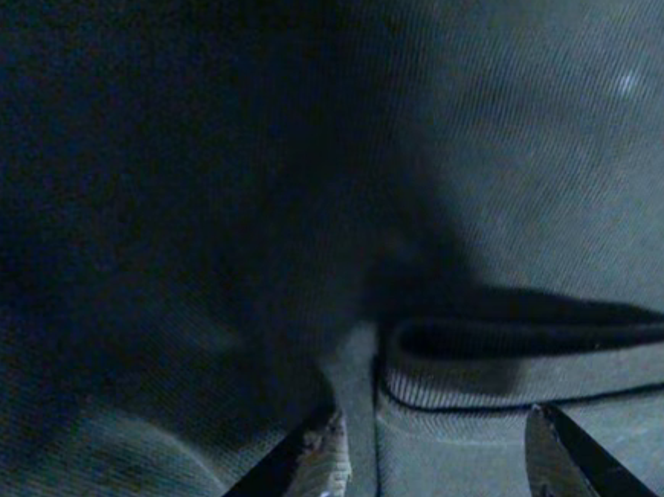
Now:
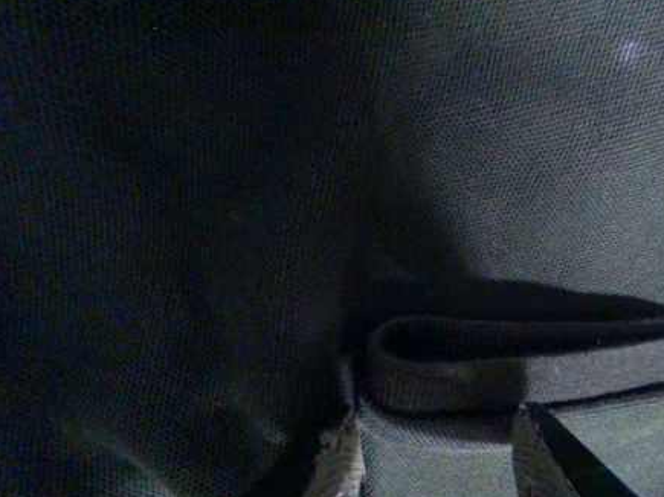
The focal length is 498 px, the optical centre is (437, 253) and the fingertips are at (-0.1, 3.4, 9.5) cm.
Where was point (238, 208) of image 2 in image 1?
[276, 221]
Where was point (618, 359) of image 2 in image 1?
[616, 361]
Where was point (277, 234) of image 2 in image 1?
[307, 245]
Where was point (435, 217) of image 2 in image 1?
[449, 230]
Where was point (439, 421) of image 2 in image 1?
[450, 415]
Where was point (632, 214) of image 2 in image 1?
[629, 229]
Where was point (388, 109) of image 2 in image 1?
[408, 134]
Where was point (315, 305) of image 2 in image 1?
[339, 307]
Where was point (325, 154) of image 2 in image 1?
[354, 175]
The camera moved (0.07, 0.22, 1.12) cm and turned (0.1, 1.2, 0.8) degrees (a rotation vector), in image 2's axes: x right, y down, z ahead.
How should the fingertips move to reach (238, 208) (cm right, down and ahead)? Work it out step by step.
Same point in image 1: (276, 221)
Lens distortion: small
Corrected for the turn = (276, 221) rotated by (-0.1, -1.2, -0.8) degrees = (264, 224)
Disparity in x = 264 - 238 = 26 px
Pixels from centre = 264 - 437 = -173 px
Depth = (focal length * move right - pixels from centre * move ahead) / disparity = (498 * 0.07 - (-173) * 1.12) / 26 = (34.86 - (-193.76)) / 26 = 228.62 / 26 = 8.8 cm
Right of the camera = (x - centre x) * depth / focal length = (238 - 437) * 8.8 / 498 = -3.5 cm
Down from the camera = (y - centre y) * depth / focal length = (208 - 253) * 8.8 / 498 = -0.8 cm
From the fingertips = (right, down, depth) - fingertips = (-3.5, -0.8, 8.8) - (-0.1, 3.4, 9.5) = (-3.4, -4.2, -0.7) cm
Is that point where the fingertips would close? no
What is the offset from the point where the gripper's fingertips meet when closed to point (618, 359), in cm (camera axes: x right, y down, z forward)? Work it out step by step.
Same point in image 1: (616, 361)
Lens distortion: small, but the shift is too small to rely on once the turn is undone
Depth: about 10.7 cm
Right of the camera = (x - centre x) * depth / focal length = (618 - 437) * 10.7 / 498 = 3.9 cm
Down from the camera = (y - centre y) * depth / focal length = (359 - 253) * 10.7 / 498 = 2.3 cm
From the fingertips = (right, down, depth) - fingertips = (3.9, 2.3, 10.7) - (-0.1, 3.4, 9.5) = (4.0, -1.1, 1.2) cm
Is that point where the fingertips would close? no
